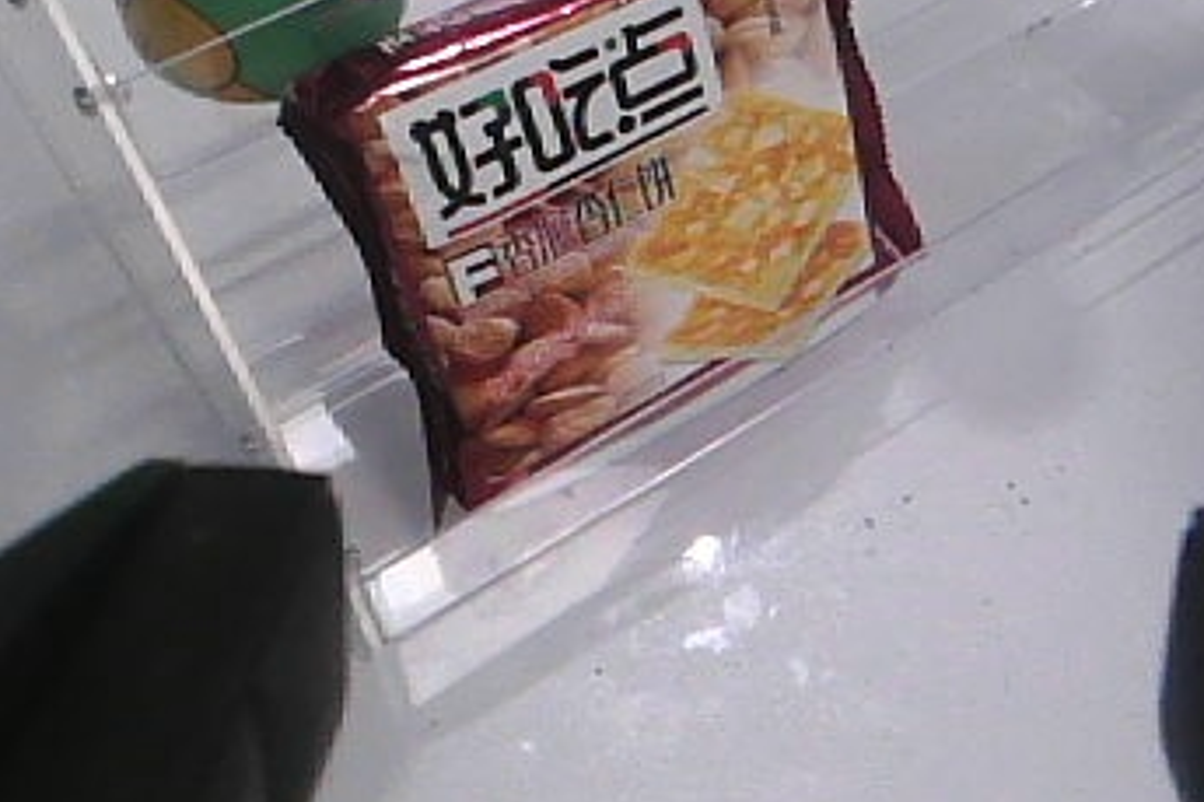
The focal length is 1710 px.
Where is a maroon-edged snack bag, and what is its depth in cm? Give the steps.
Pixel: (614, 180)
Edge pixels: (376, 296), (865, 70)
Span in pixels = sqrt((865 - 376)^2 + (296 - 70)^2) = 539 px
Physical span: about 13.6 cm
Depth = focal length * physical span / span in pixels = 1710 * 13.6 / 539 = 43.1 cm
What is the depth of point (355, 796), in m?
0.39
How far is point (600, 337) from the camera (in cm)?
41.5
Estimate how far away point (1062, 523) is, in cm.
43.9
